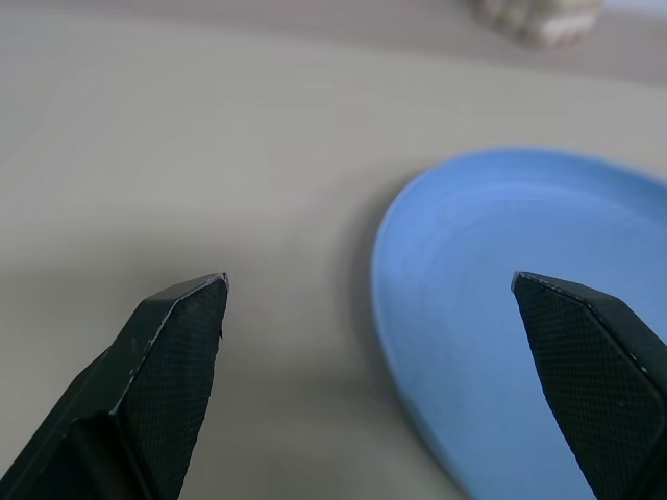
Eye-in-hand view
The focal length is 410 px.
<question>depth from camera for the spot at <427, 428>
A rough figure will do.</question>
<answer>11 cm</answer>
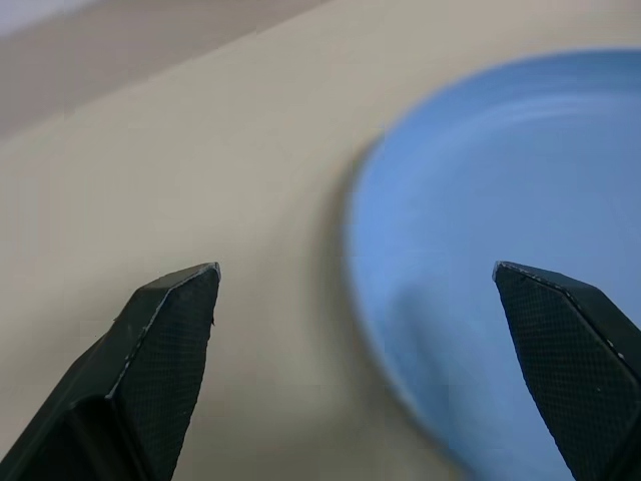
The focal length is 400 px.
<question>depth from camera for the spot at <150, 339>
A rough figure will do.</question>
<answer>7 cm</answer>
